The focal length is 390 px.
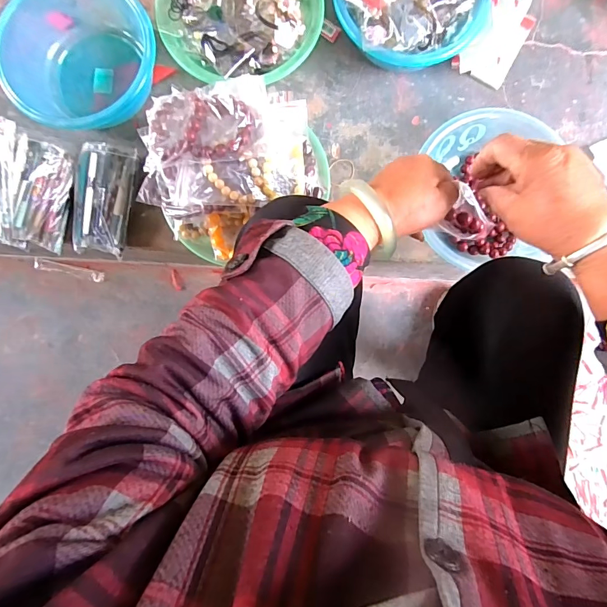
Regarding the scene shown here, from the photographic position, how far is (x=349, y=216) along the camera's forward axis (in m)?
0.31

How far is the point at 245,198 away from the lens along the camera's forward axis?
19.15 inches

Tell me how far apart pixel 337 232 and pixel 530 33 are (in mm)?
603

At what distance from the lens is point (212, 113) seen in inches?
18.44

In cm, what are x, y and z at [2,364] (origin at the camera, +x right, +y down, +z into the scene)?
(-60.8, 12.3, 82.2)

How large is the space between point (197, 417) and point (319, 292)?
121 mm

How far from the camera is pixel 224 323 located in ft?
0.91

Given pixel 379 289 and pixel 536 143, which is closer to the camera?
pixel 536 143

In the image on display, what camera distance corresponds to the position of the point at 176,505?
20.5 centimetres

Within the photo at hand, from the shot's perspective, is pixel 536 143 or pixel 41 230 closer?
pixel 536 143

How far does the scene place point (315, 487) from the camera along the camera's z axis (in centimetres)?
21.5

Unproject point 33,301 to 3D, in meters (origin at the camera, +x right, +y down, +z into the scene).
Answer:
(-0.556, -0.005, 0.832)

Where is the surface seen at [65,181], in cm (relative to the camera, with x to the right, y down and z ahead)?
(-35.7, -18.4, 60.1)

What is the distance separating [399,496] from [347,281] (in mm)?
155

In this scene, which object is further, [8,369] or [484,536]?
[8,369]

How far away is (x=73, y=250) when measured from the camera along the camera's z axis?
24.51 inches

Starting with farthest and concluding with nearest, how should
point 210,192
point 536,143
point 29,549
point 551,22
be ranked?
point 551,22, point 210,192, point 536,143, point 29,549

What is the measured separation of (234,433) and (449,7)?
25.62 inches

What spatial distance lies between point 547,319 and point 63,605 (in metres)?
0.36

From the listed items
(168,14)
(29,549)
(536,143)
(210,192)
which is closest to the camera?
(29,549)

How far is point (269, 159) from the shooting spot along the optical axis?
48.6 cm

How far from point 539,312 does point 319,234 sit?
20.6cm

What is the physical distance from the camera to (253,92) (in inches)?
18.84
